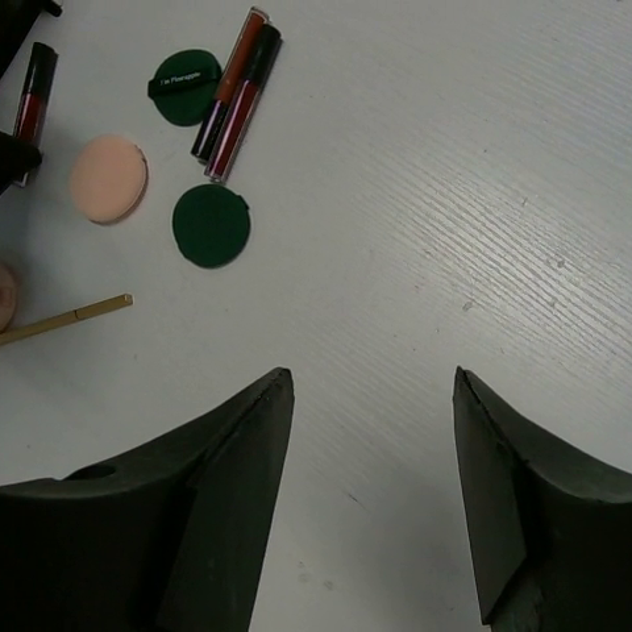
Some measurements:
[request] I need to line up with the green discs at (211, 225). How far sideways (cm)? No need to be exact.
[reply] 11 cm left
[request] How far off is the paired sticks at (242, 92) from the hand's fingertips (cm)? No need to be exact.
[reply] around 26 cm
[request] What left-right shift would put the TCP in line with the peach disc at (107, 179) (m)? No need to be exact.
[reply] 0.19 m left
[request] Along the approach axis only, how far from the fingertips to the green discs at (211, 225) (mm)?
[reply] around 175 mm
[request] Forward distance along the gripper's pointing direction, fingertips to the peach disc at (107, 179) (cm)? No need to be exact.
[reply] around 21 cm
